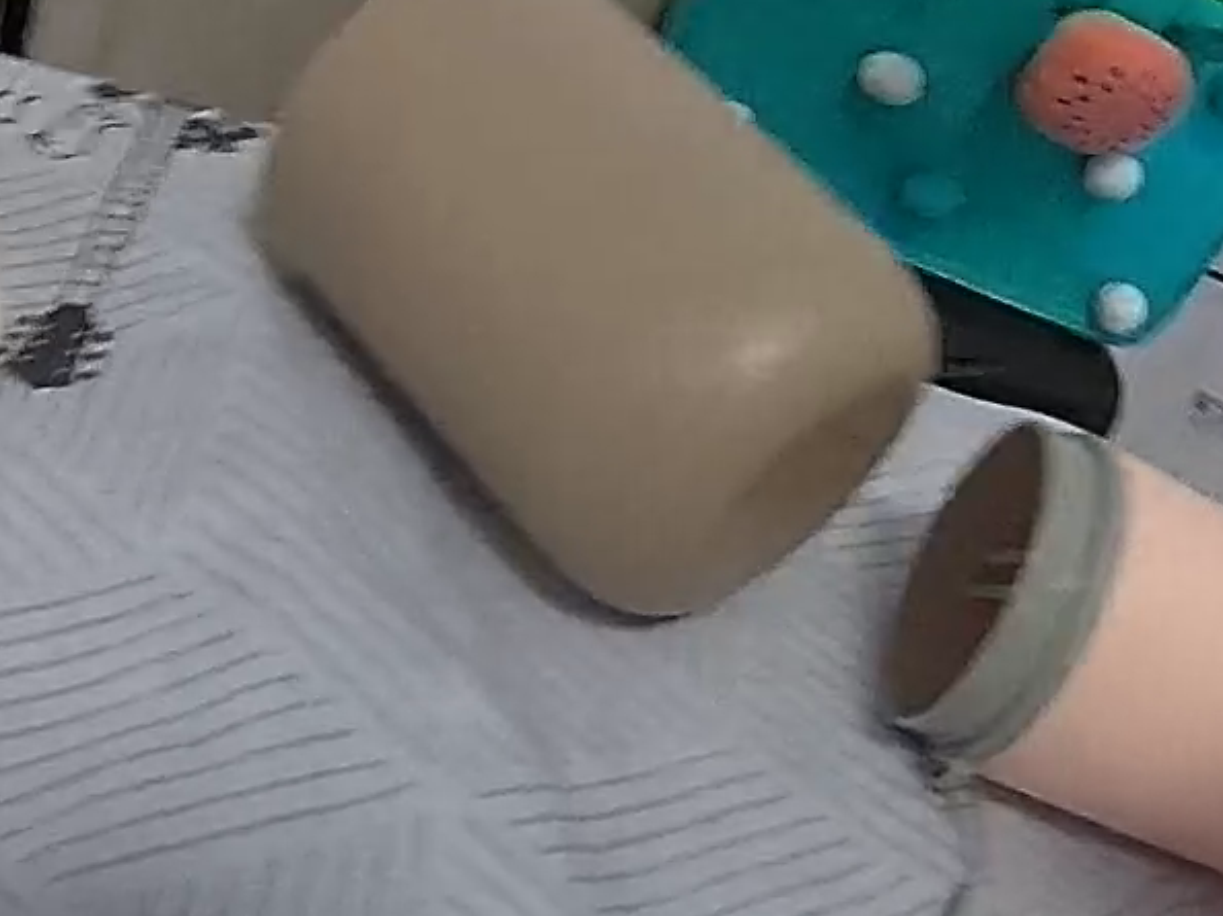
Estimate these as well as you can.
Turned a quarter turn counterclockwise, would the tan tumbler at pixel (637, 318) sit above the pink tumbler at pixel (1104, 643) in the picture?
No

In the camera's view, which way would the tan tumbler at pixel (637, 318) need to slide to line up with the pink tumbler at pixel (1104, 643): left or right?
Right

